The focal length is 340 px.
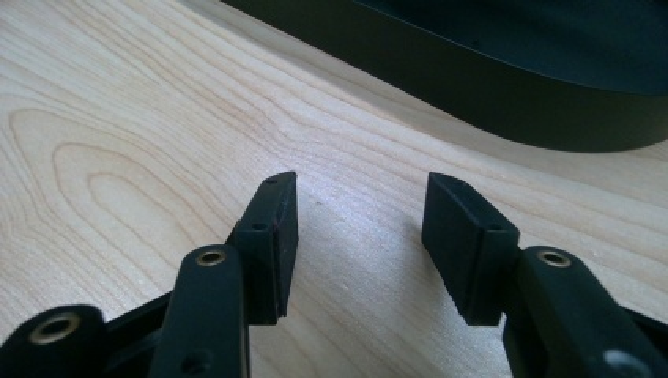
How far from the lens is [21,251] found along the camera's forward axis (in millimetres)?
107

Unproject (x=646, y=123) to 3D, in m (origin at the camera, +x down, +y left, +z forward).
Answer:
(-0.021, -0.103, 0.111)

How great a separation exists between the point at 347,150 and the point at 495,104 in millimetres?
54

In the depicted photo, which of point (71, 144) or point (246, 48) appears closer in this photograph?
point (71, 144)

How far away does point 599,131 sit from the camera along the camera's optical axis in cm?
11.5

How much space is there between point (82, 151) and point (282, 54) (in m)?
0.088

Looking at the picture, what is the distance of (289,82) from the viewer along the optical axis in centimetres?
14.4

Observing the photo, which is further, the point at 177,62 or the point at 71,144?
the point at 177,62

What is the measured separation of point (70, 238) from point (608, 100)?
6.81 inches

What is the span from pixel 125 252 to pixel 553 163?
0.491 ft

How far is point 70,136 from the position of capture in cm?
12.9

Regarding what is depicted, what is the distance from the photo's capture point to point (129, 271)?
104 millimetres

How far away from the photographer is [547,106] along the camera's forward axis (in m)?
0.111

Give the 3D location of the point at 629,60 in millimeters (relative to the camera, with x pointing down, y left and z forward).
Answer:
(-56, -129, 148)

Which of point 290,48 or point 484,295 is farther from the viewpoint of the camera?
point 290,48

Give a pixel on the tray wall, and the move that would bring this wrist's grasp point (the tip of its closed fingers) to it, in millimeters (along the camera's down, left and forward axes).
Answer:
[506,87], offset (-40, -48, -1)

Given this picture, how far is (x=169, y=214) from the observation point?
11.3cm

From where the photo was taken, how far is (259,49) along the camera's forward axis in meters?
0.154
